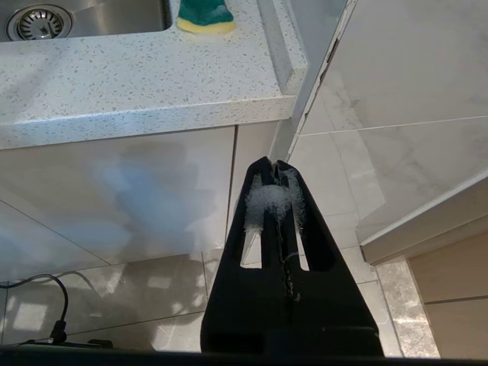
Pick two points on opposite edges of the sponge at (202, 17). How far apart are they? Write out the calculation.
Actual span ≈ 5.4 cm
Opposite edges: (177, 17), (233, 17)
Span in the image = 233 − 177 = 56 px
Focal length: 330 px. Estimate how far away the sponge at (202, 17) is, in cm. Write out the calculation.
Depth = focal length × actual span ÷ span in the image = 330 × 5.4 ÷ 56 = 31.8 cm
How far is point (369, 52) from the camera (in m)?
0.24
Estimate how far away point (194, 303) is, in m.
0.95
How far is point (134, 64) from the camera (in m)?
0.31
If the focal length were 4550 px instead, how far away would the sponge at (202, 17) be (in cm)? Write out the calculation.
Depth = focal length × actual span ÷ span in the image = 4550 × 5.4 ÷ 56 = 438.8 cm
